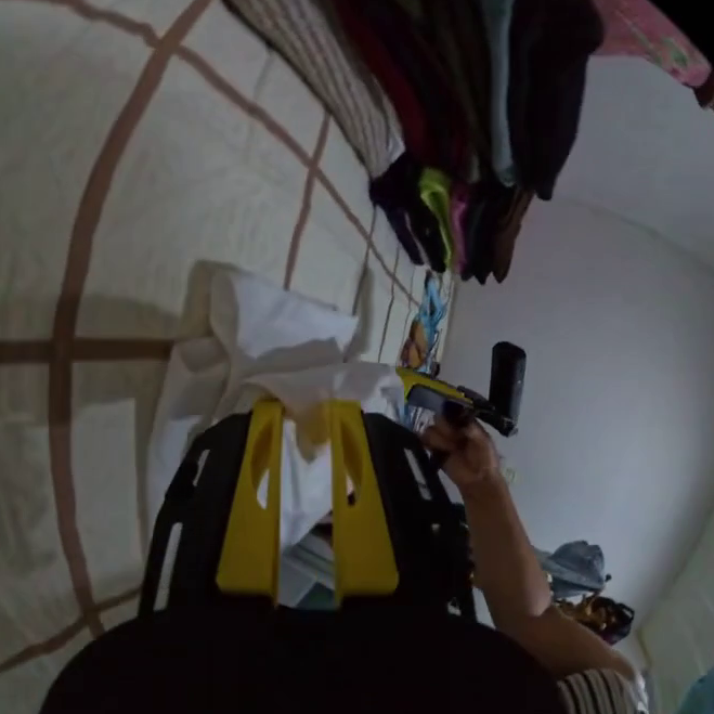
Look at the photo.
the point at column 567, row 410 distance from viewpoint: 177.3 cm.
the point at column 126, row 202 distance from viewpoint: 15.0 cm.
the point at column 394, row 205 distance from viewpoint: 52.6 cm.
